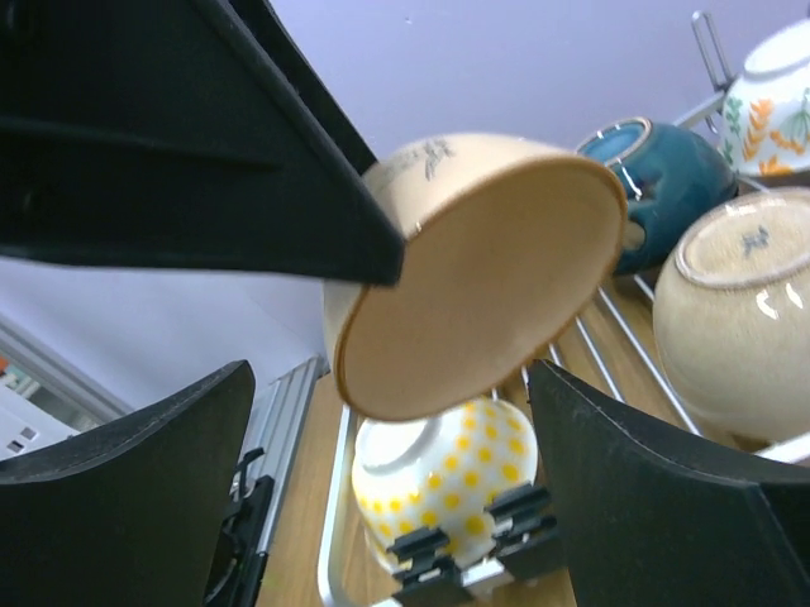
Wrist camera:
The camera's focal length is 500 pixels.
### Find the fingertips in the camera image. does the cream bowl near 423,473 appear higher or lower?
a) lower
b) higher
a) lower

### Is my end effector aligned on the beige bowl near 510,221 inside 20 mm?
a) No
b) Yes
a) No

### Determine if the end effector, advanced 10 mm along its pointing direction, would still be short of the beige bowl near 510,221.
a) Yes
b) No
a) Yes

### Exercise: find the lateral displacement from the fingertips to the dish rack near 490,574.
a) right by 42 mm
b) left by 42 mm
a) right by 42 mm

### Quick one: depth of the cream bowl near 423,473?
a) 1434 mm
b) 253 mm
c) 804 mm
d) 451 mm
b) 253 mm

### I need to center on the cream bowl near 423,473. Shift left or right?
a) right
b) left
a) right

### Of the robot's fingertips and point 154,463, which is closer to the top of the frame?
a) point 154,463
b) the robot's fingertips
b) the robot's fingertips

